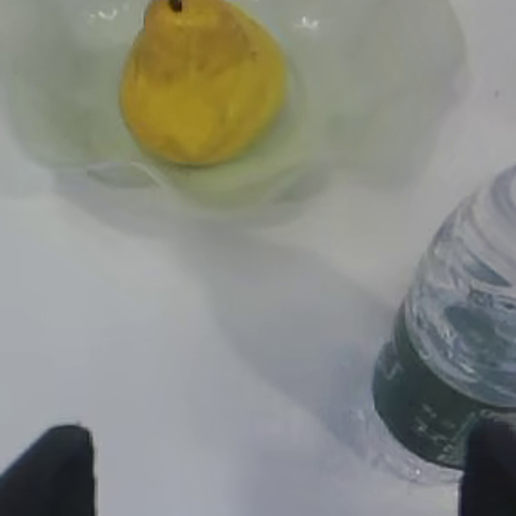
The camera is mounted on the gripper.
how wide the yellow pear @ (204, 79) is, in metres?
0.069

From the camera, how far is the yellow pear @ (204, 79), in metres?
0.361

